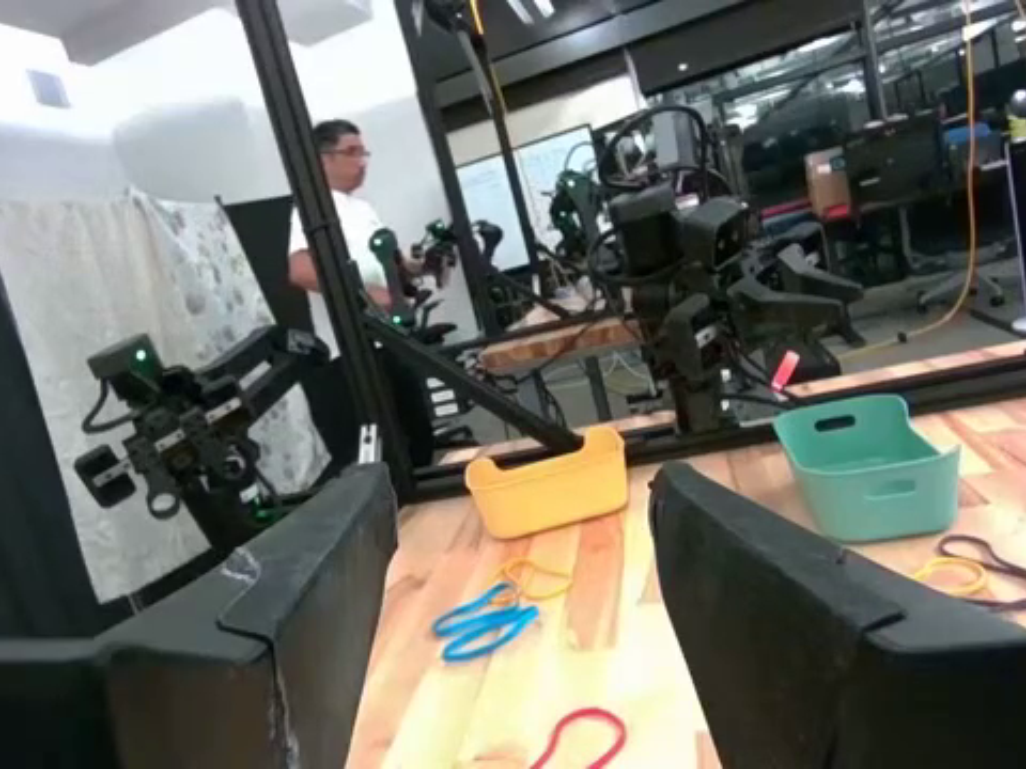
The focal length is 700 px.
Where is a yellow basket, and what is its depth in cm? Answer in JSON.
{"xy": [543, 494], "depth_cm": 64.8}
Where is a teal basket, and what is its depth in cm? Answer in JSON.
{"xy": [877, 477], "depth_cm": 46.5}
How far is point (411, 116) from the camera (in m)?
3.380
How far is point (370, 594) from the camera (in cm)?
9.2
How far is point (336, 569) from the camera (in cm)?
7.4
